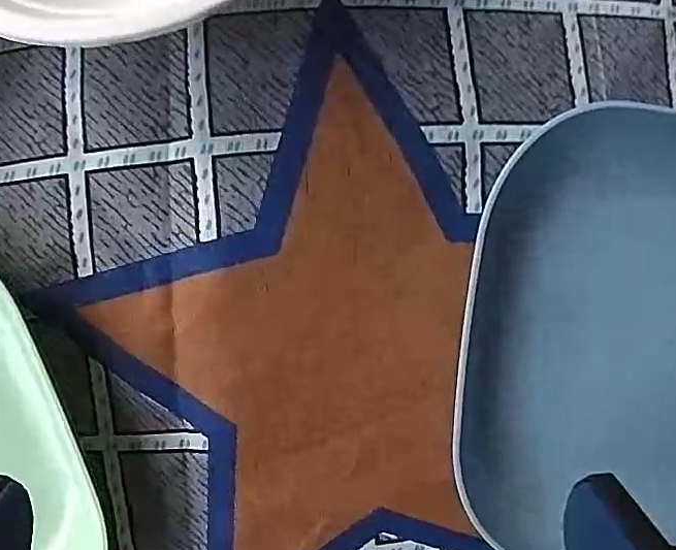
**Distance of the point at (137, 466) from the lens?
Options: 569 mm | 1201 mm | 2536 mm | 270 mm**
270 mm

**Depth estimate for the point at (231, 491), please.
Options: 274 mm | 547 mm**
274 mm

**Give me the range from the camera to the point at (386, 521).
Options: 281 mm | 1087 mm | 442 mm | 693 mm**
281 mm

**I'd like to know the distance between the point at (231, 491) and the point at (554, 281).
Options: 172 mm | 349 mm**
172 mm

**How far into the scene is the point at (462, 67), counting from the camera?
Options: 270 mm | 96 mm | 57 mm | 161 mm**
270 mm

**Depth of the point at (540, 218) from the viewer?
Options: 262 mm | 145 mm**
262 mm

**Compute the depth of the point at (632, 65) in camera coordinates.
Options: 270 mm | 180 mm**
270 mm

